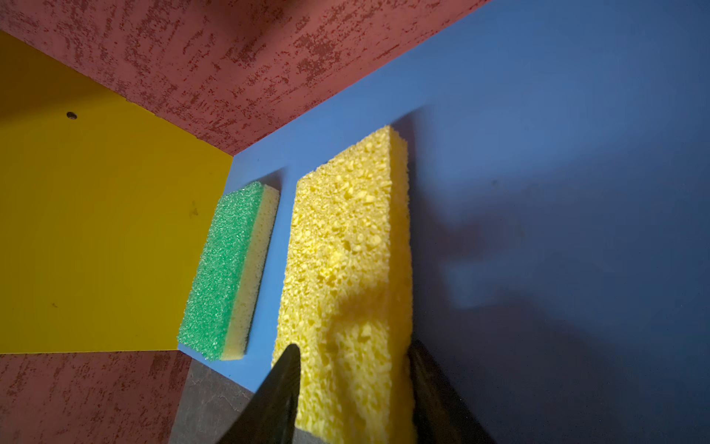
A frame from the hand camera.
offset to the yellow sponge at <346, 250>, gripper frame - Left by 0 centimeters, up by 3 centimeters and forward by 3 centimeters.
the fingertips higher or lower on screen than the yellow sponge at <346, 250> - Lower.
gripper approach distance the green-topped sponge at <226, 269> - 8 centimeters.
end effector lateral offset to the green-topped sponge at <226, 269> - Left by 9 centimeters.
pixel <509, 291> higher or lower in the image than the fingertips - Higher.
